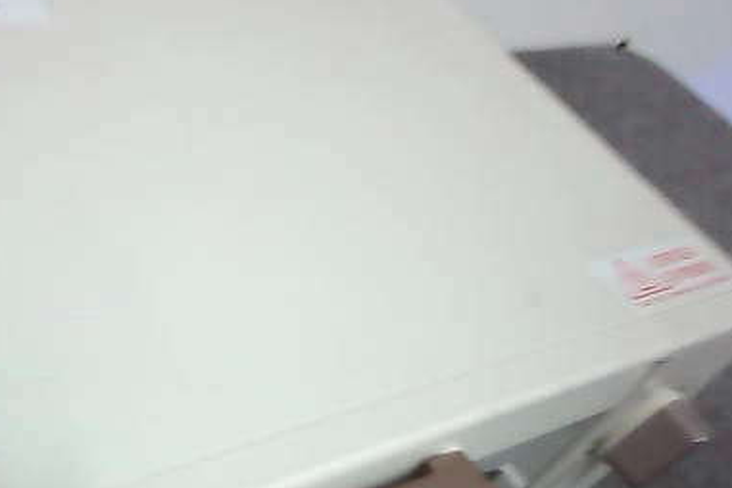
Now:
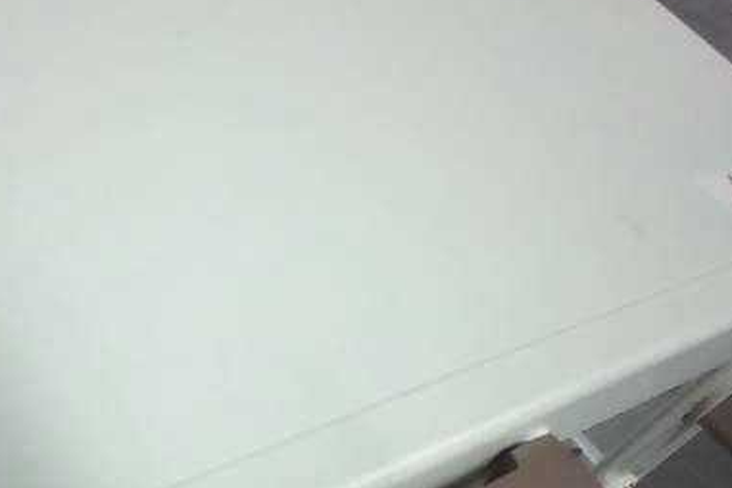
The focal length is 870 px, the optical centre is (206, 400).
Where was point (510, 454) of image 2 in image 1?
[428, 463]
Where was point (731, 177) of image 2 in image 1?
[614, 262]
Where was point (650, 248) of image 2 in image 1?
[543, 314]
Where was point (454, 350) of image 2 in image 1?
[387, 383]
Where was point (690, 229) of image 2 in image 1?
[577, 301]
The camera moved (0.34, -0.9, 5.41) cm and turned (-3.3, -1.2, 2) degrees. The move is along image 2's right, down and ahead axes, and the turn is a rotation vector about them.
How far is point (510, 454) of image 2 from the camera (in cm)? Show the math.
Same point in image 1: (428, 463)
Lens distortion: small
Corrected for the turn = (428, 463) rotated by (3.3, 1.2, -2) degrees = (448, 405)
Shift in x = 448 - 510 = -62 px
Pixels from centre = 448 - 206 = 242 px
Depth = (focal length * move right - pixels from centre * move ahead) / shift = (870 * 0.34 - 242 * 5.41) / (-62) = (295.8 - 1309.22) / (-62) = -1013.42 / (-62) = 16.3 cm
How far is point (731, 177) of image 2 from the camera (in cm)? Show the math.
Same point in image 1: (614, 262)
Lens distortion: small
Corrected for the turn = (614, 262) rotated by (3.3, 1.2, -2) degrees = (635, 194)
Shift in x = 635 - 731 = -96 px
Pixels from centre = 635 - 206 = 429 px
Depth = (focal length * move right - pixels from centre * move ahead) / shift = (870 * 0.34 - 429 * 5.41) / (-96) = (295.8 - 2320.89) / (-96) = -2025.09 / (-96) = 21.1 cm
